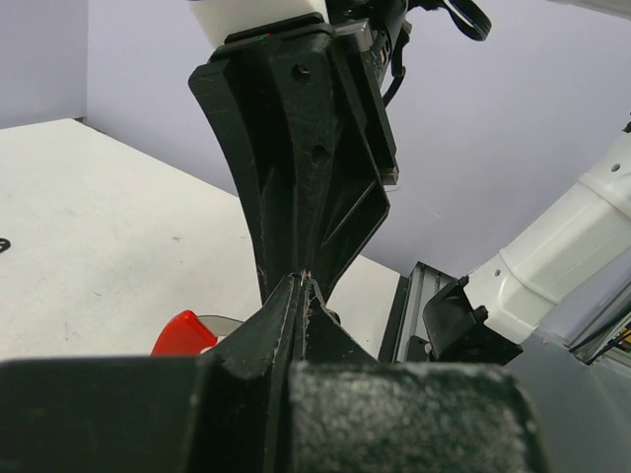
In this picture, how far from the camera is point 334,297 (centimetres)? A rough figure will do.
55 centimetres
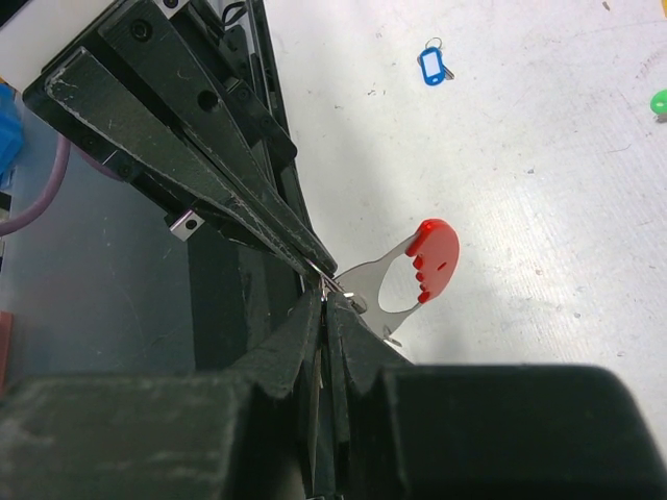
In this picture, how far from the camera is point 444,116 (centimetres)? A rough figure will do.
42 centimetres
